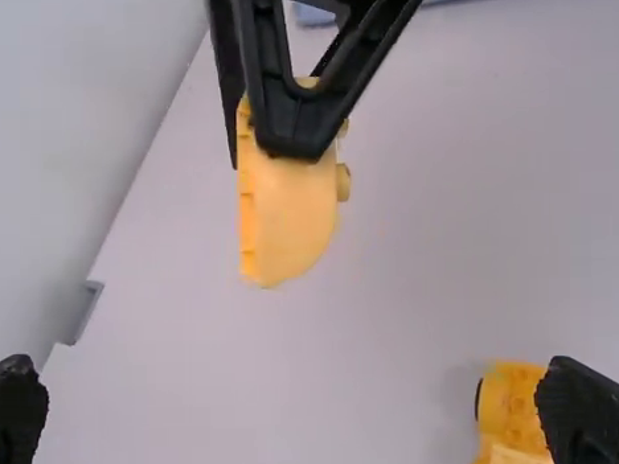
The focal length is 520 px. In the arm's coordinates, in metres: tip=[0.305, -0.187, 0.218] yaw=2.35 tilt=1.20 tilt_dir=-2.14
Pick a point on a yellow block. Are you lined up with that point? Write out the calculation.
Yellow block: pixel (290, 206)
Spot straight below the gripper: below the picture
Error right in the picture ≈ 0.004 m
Error up in the picture ≈ 0.035 m
Picture right, in the arm's axes = (cos(yaw), sin(yaw)) = (cos(2.35), sin(2.35)) = (-0.703, 0.711)
Picture up, in the arm's axes = (-sin(yaw), cos(yaw)) = (-0.711, -0.703)
Move = error right · picture right + error up · picture up = 0.004 · (-0.703, 0.711) + 0.035 · (-0.711, -0.703) = (-0.028, -0.022) m
Goal = tip + move = (0.305, -0.187) + (-0.028, -0.022) = (0.277, -0.209) m
Distance to move = √((-0.028)² + (-0.022)²) = 0.036 m
Lined up (within 0.02 m)? 0.036 ≥ 0.02, so no
